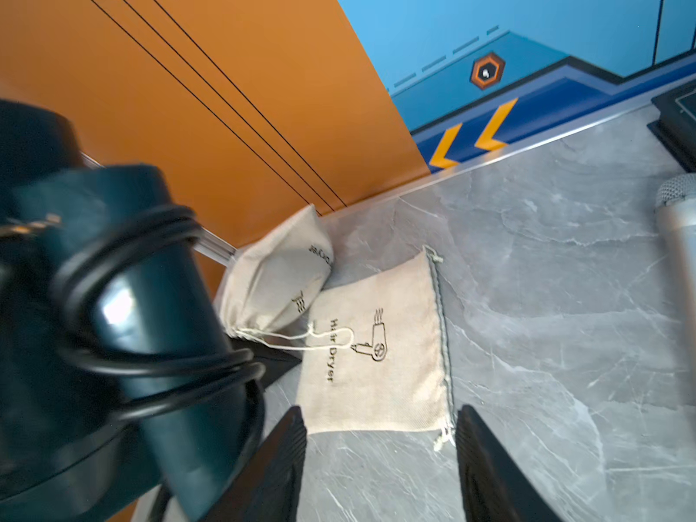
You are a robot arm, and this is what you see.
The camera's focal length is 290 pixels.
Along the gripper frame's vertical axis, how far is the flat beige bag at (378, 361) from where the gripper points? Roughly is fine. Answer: 22 centimetres down.
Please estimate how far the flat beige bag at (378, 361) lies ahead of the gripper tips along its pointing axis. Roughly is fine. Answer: Approx. 24 centimetres.
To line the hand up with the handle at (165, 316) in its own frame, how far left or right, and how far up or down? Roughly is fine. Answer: 7 centimetres left, 3 centimetres up.
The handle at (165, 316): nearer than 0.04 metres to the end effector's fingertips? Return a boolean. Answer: False
